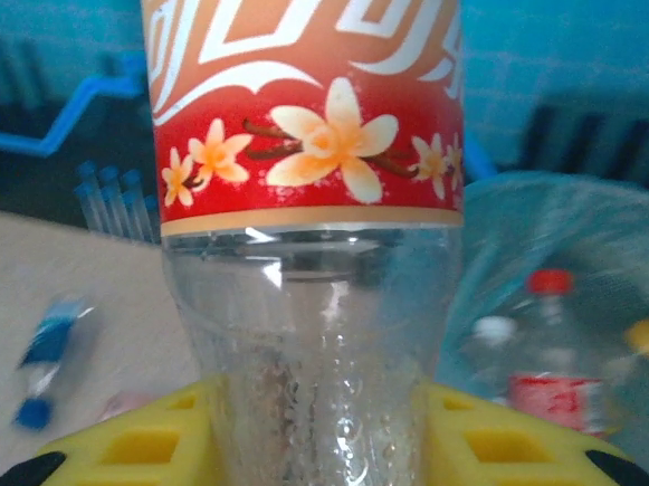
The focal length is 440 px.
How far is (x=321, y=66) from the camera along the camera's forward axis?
0.215ft

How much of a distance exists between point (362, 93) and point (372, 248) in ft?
0.079

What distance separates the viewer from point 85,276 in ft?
2.046

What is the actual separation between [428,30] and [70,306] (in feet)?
1.823

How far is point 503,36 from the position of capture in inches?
15.30

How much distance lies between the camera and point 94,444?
65 mm

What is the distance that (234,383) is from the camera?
0.069 meters

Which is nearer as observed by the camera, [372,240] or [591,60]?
[372,240]

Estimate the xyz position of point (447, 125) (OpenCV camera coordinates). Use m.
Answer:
(0.022, -0.021, 0.078)

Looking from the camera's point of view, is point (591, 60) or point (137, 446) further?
point (591, 60)

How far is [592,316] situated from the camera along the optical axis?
1.246ft

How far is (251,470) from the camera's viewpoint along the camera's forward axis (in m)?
0.066

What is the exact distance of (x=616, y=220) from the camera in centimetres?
33.8

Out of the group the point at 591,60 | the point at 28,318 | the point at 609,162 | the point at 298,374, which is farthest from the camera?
the point at 28,318

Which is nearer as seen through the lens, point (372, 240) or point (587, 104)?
point (372, 240)

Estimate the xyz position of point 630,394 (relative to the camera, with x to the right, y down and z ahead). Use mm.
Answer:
(236, 117, 339)

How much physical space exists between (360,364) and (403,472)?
0.73 inches

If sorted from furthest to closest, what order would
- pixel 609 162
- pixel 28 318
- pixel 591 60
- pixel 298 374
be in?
pixel 28 318 → pixel 609 162 → pixel 591 60 → pixel 298 374

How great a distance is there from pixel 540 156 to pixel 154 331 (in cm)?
49.6

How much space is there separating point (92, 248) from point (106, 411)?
1.089 feet

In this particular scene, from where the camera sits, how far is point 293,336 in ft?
0.217

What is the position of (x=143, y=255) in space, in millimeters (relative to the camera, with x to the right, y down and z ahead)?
(-277, 19, 661)
